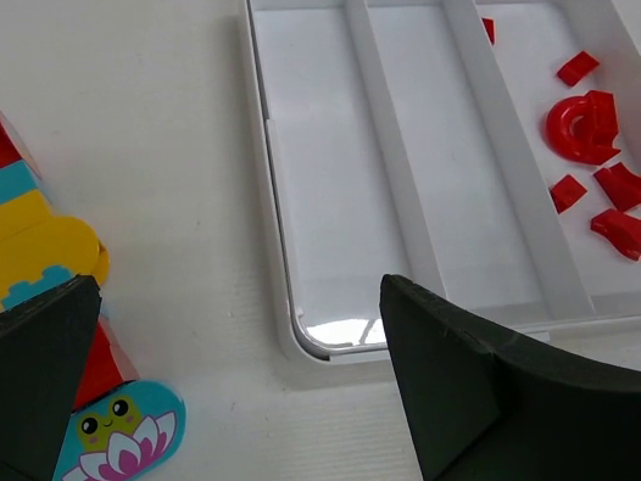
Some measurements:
Cropping away the half of the image without the small red lego seen at [583, 62], which half would be kept, right or left? Answer: right
If the gripper pulled the small red lego seen at [583, 62] sideways toward itself, which way would the small red lego seen at [583, 62] slide, left or right, from the camera's view? Answer: left
